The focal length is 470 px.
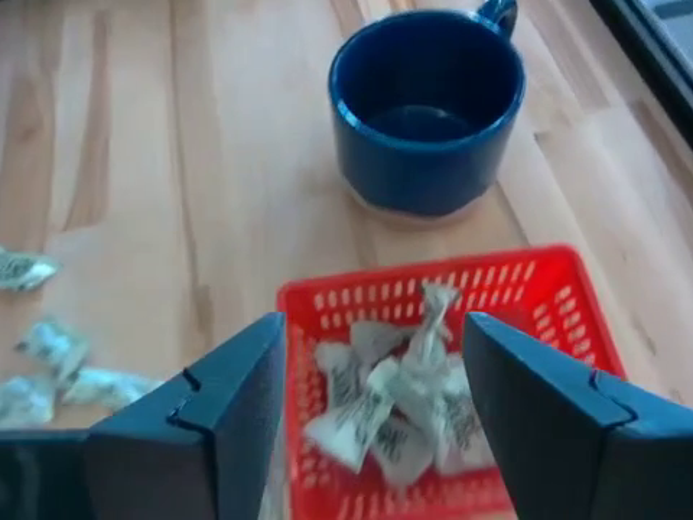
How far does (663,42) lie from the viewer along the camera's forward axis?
341mm

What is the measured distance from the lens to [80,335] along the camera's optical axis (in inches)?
11.47

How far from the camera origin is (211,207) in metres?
0.326

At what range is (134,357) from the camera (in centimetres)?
28.3

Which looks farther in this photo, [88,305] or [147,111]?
[147,111]

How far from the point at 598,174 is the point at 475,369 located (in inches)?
10.66

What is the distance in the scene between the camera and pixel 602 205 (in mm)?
308

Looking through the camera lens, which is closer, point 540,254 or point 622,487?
point 622,487

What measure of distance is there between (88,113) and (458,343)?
0.334 m

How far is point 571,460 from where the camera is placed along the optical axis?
69 mm

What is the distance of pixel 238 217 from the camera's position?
0.321 metres

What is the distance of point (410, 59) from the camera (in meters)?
0.296

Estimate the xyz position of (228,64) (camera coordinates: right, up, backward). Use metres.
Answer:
(-0.097, 0.162, -0.386)

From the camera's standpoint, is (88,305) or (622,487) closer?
(622,487)

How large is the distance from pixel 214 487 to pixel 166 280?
10.39 inches

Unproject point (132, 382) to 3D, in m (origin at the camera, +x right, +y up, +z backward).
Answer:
(-0.124, -0.071, -0.270)

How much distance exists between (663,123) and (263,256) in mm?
295
